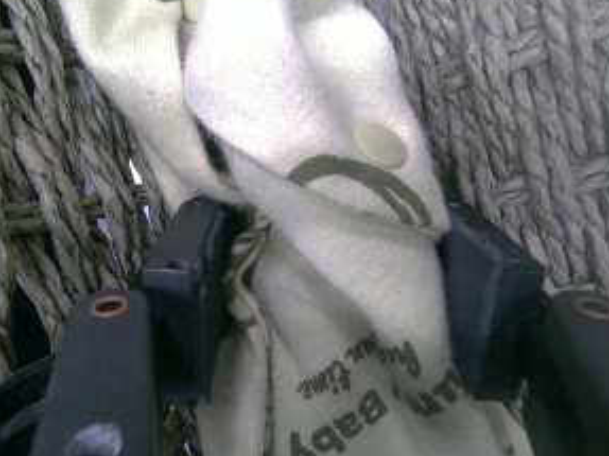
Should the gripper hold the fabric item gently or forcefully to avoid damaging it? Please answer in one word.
Gently
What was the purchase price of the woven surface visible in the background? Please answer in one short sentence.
The price of the woven surface cannot be determined from the photo.
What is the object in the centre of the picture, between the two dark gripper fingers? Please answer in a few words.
A pale, printed baby garment.
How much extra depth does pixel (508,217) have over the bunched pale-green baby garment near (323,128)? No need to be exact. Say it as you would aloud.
Four centimetres.
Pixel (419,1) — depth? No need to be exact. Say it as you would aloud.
Nine centimetres.
